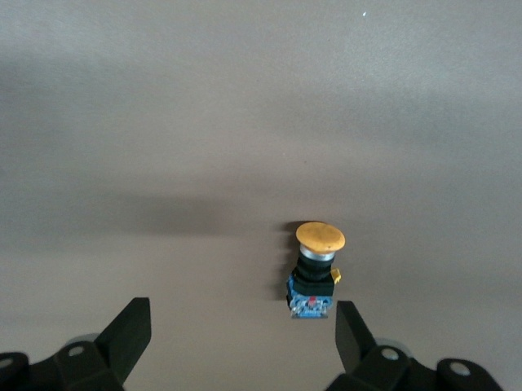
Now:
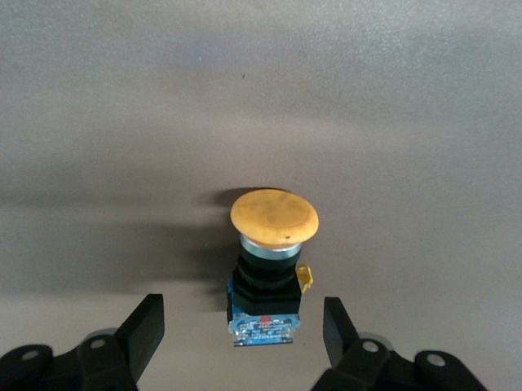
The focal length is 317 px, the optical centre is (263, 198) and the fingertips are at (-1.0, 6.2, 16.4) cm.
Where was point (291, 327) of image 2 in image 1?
[327, 306]
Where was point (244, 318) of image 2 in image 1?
[300, 297]
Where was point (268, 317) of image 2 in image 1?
[314, 297]
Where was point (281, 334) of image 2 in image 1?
[321, 311]
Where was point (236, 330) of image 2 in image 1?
[294, 306]
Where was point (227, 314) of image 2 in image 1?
[288, 297]
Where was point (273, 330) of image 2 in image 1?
[316, 307]
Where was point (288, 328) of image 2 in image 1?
[325, 307]
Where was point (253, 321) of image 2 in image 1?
[305, 300]
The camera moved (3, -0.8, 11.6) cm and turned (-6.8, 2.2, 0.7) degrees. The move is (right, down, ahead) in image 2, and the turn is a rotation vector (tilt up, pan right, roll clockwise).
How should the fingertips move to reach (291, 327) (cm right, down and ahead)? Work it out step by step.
In image 1: (327, 306)
Lens distortion: small
Without the rotation = (327, 306) rotated by (6.8, -2.2, -0.7) degrees = (314, 264)
Shift in y = 264 − 327 = -63 px
Pixels from centre = 264 − 198 = 66 px
Depth = (focal length × move down − pixels from centre × move ahead) ÷ shift = (317 × (-0.8) − 66 × 11.6) ÷ (-63) = (-253.6 − 765.6) ÷ (-63) = -1019.2 ÷ (-63) = 16.2 cm
Right of the camera = (x − centre x) × depth ÷ focal length = (291 − 263) × 16.2 ÷ 317 = 1.4 cm
Down from the camera = (y − centre y) × depth ÷ focal length = (327 − 198) × 16.2 ÷ 317 = 6.6 cm
From the fingertips = (right, down, depth) − fingertips = (1.4, 6.6, 16.2) − (-1.0, 6.2, 16.4) = (2.4, 0.4, -0.2) cm
Would the fingertips close on that exact spot? maybe
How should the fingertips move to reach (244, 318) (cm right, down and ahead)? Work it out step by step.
In image 1: (300, 297)
Lens distortion: small
Without the rotation = (300, 297) rotated by (6.8, -2.2, -0.7) degrees = (288, 256)
Shift in y = 256 − 318 = -62 px
Pixels from centre = 256 − 198 = 58 px
Depth = (focal length × move down − pixels from centre × move ahead) ÷ shift = (317 × (-0.8) − 58 × 11.6) ÷ (-62) = (-253.6 − 672.8) ÷ (-62) = -926.4 ÷ (-62) = 14.9 cm
Right of the camera = (x − centre x) × depth ÷ focal length = (244 − 263) × 14.9 ÷ 317 = -0.9 cm
Down from the camera = (y − centre y) × depth ÷ focal length = (318 − 198) × 14.9 ÷ 317 = 5.6 cm
From the fingertips = (right, down, depth) − fingertips = (-0.9, 5.6, 14.9) − (-1.0, 6.2, 16.4) = (0.1, -0.6, -1.5) cm
Would the fingertips close on that exact spot? yes
